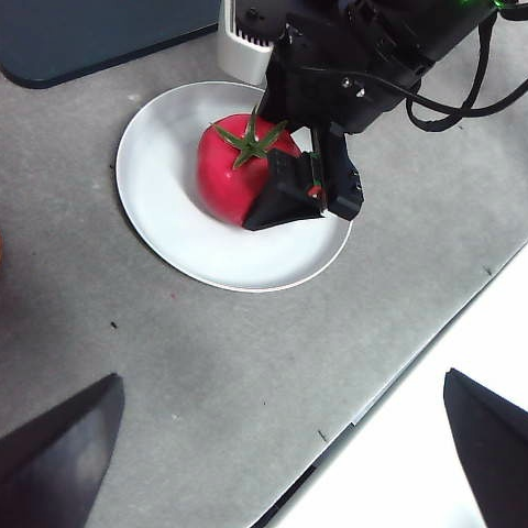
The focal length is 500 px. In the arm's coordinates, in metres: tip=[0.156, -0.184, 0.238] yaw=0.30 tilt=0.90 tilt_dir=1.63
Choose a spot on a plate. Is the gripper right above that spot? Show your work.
Plate: pixel (168, 231)
Going straight down, the gripper lands at: (188, 480)
Offset right in the picture ~ -0.031 m
Offset up in the picture ~ 0.161 m
Picture right, in the arm's axes = (cos(yaw), sin(yaw)) = (cos(0.30), sin(0.30)) = (0.955, 0.296)
Picture up, in the arm's axes = (-sin(yaw), cos(yaw)) = (-0.296, 0.955)
Move = offset right * picture right + offset up * picture up = -0.031 * (0.955, 0.296) + 0.161 * (-0.296, 0.955) = (-0.077, 0.145) m
Target = tip + move = (0.156, -0.184) + (-0.077, 0.145) = (0.079, -0.039) m
Length of the move = sqrt((-0.077)**2 + 0.145**2) = 0.164 m
Lined up (within 0.02 m)? 0.164 >= 0.02, so no
